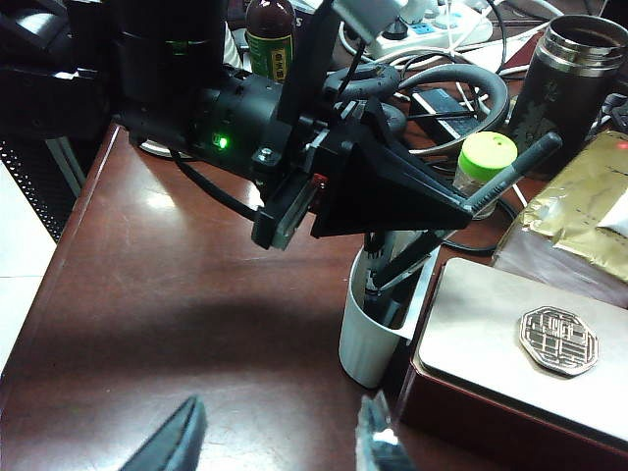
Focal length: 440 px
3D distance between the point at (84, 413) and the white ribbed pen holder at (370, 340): 0.223 m
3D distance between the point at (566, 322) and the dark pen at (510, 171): 0.118 m
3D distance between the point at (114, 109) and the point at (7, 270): 1.533 m
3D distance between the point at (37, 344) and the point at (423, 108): 0.488 m
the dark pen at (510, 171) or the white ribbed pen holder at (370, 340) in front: the dark pen
